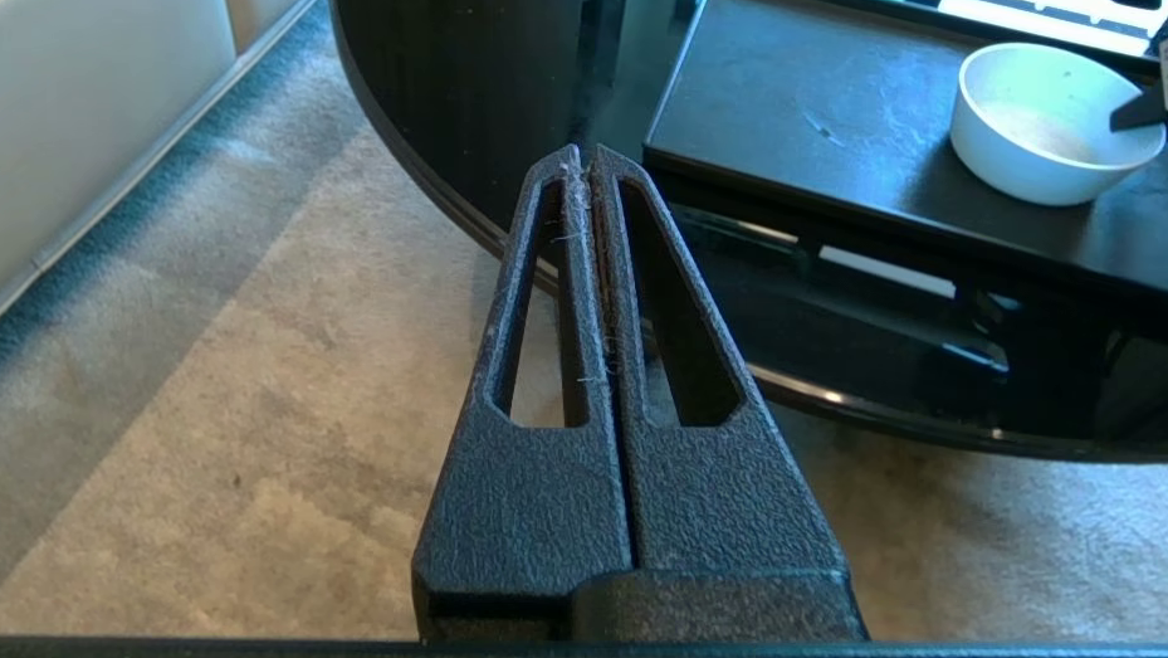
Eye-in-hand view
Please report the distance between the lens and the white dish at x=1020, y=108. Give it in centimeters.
Roughly 56.5cm from the viewpoint.
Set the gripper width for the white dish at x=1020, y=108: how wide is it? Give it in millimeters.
Close to 122mm.
